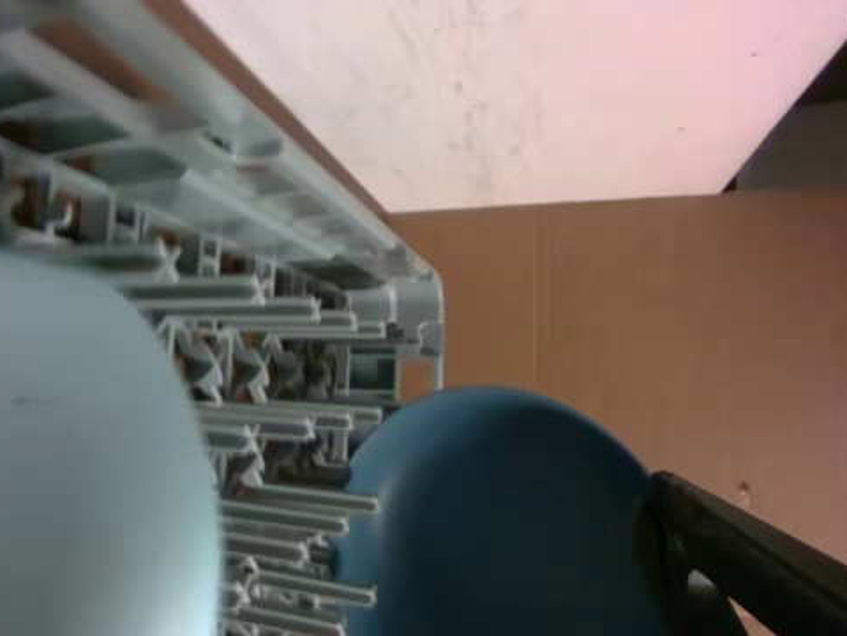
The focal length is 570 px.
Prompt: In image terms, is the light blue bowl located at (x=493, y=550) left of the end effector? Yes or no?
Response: no

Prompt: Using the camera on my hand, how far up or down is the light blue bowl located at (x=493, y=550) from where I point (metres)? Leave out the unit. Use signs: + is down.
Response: 0.204

